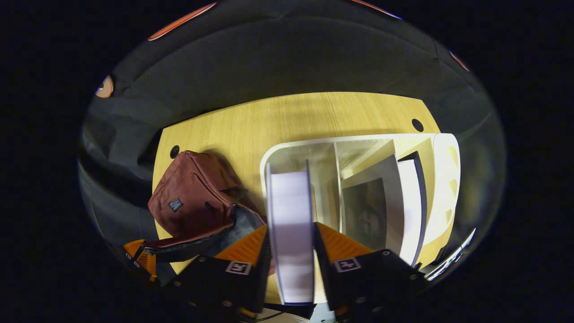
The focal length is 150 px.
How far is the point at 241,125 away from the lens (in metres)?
0.389

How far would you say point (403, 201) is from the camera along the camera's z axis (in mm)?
85

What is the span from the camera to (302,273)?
0.336 feet

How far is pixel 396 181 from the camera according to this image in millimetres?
96

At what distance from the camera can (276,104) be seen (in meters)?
0.394

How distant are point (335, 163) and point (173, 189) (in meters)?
0.349

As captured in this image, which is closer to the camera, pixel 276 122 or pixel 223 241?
pixel 223 241

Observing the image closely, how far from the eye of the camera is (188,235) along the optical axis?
0.804 feet

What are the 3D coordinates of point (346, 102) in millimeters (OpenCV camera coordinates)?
(179, -216, 372)

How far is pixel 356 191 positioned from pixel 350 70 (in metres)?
0.289

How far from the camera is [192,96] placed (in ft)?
0.880

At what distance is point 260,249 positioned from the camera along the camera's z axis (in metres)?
0.093

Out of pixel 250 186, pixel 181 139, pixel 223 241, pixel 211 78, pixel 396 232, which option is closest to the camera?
pixel 396 232

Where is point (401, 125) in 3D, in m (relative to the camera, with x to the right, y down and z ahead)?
(0.353, -0.139, 0.331)

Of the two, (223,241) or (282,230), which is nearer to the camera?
(282,230)

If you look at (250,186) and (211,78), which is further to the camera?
(250,186)

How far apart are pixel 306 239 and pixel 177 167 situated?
0.317m

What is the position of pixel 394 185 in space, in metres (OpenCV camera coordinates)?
(0.091, 0.020, 0.098)

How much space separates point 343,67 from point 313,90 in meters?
0.150

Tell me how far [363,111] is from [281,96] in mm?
251

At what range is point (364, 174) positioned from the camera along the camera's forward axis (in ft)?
0.508

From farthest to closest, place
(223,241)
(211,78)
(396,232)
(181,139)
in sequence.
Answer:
(181,139), (223,241), (211,78), (396,232)
